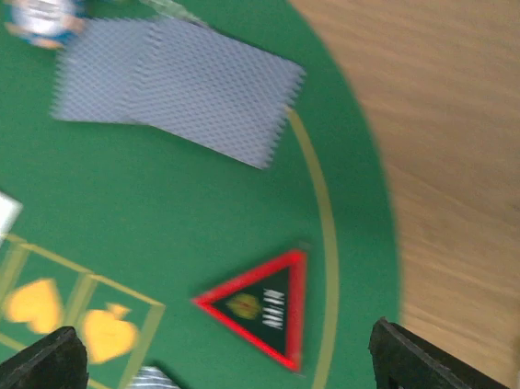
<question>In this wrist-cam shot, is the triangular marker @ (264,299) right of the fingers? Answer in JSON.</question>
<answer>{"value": true}</answer>
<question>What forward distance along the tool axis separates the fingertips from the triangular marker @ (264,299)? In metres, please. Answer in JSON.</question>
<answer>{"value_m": 0.075}</answer>
